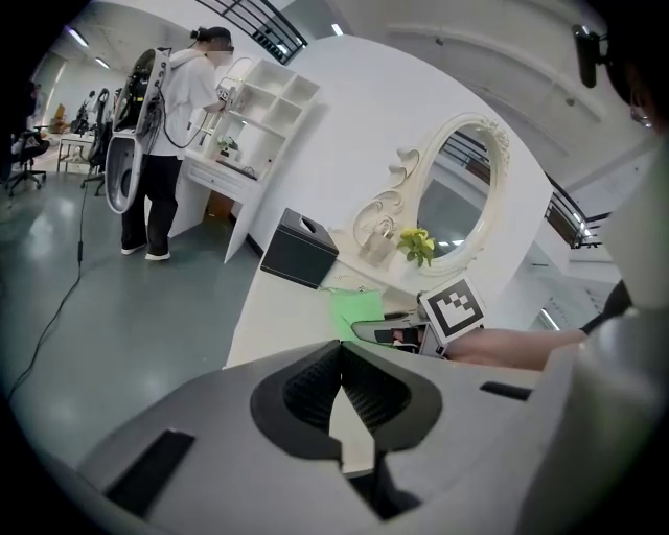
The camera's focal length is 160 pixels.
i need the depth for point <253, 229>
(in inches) 66.0
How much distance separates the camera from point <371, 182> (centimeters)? 118.9
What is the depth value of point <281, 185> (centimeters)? 149.0
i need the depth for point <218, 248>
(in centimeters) 138.0
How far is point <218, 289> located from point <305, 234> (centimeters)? 115.2
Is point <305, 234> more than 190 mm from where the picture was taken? Yes.
